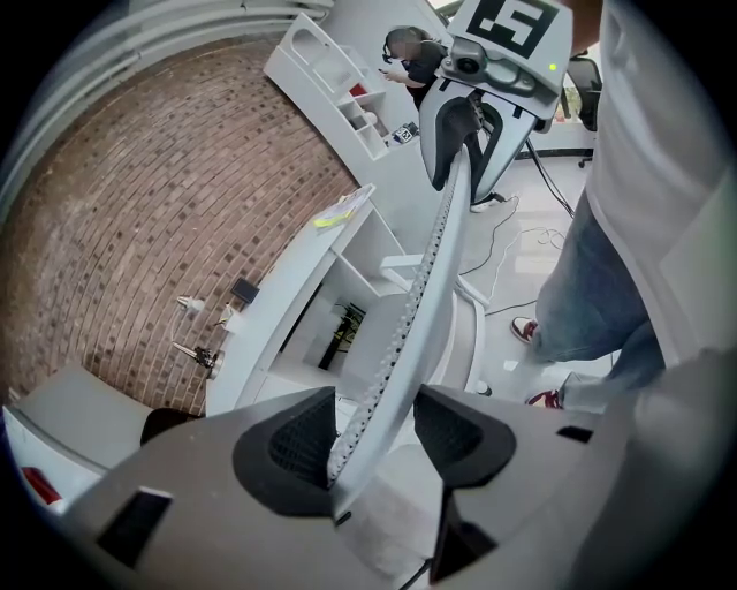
How far would I have to move to get from the surface at (249, 337) to the white worktop at (293, 277) in a straight line? Answer in millimeters. I'd say 292 millimeters.
the depth at the surface at (351, 303)? Answer in millimeters. 1252 millimeters, roughly.
Estimate the camera's range to the white worktop at (293, 277). Answer in millimeters. It's 637 millimeters away.
